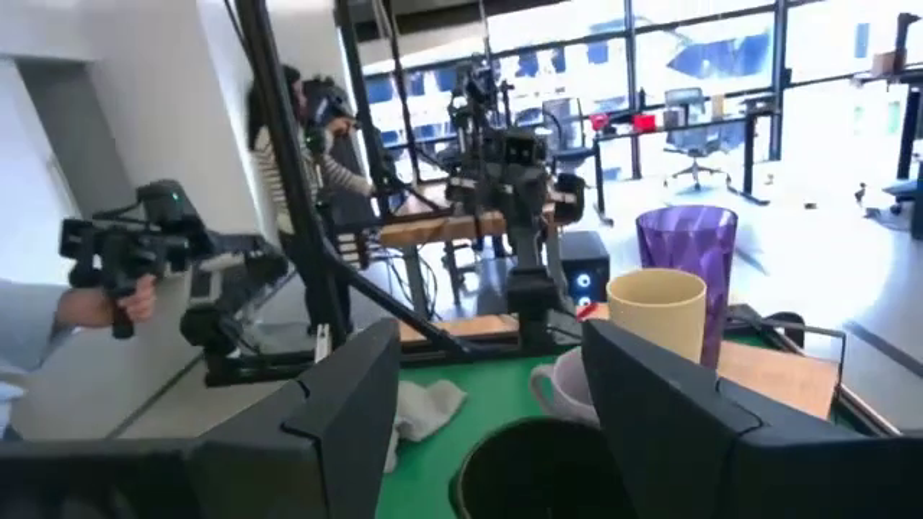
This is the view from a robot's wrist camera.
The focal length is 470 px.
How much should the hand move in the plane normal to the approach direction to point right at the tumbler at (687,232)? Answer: The alignment correction needed for the tumbler at (687,232) in the tool frame is 20.5 cm to the right and 7.5 cm down.
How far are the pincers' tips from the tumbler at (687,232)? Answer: That's about 39.7 cm.
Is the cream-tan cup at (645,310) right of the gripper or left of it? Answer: Right, as far as I can tell.
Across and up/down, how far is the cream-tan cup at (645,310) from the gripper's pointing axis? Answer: The gripper should go 13.2 cm to the right and 10.7 cm down.
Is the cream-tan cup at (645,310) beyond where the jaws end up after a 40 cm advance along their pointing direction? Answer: no
